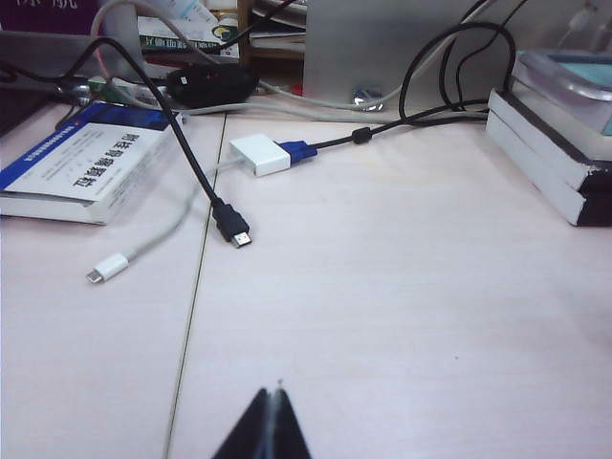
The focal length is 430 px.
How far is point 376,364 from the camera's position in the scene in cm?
24.8

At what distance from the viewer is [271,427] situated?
0.212 metres

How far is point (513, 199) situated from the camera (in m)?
0.408

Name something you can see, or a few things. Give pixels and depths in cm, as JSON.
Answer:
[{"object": "white adapter", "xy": [260, 154], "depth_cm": 41.7}, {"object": "HDMI plug", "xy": [234, 230], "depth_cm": 31.9}, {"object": "blue-white book", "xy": [87, 163], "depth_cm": 36.1}]

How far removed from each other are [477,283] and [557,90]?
0.782ft

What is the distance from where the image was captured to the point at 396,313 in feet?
0.925

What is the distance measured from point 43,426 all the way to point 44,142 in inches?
10.74

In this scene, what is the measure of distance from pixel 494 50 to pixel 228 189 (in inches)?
14.53

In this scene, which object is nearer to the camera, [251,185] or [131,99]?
[251,185]

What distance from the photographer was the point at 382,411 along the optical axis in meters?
0.226

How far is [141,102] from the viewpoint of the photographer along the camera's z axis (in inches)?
18.53

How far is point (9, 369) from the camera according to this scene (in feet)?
0.751

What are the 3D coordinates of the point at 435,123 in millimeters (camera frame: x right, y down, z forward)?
(150, -132, 538)

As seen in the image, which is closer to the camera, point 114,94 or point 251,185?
point 251,185

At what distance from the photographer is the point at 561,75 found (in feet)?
1.348

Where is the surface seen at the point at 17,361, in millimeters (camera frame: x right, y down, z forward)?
(-159, 70, 233)

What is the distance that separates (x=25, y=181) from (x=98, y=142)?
0.076m
